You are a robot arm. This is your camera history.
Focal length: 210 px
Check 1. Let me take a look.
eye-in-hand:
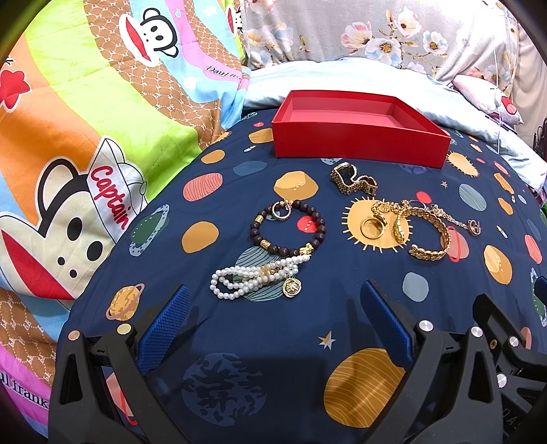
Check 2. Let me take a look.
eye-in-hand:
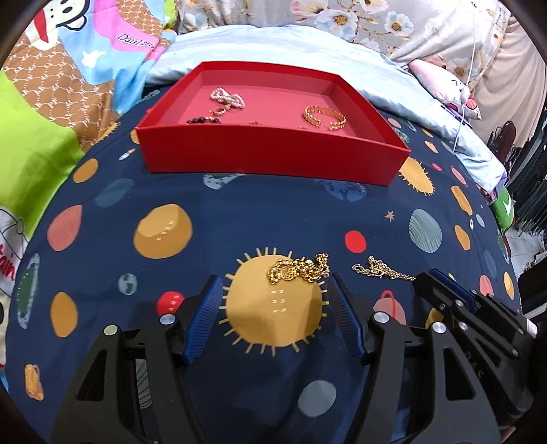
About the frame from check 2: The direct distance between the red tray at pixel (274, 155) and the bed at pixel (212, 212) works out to 6.5 centimeters.
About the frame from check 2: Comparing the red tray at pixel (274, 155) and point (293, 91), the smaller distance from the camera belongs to the red tray at pixel (274, 155).
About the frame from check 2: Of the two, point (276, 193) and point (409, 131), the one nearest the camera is point (276, 193).
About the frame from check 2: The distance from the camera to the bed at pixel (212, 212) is 15.1 centimeters.
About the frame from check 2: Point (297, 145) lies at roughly 15.3 centimeters from the camera.
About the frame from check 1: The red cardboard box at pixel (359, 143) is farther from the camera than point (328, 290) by 9.2 centimeters.
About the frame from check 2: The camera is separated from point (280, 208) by 16.1 centimeters.
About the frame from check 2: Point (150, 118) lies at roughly 14.4 centimeters from the camera.
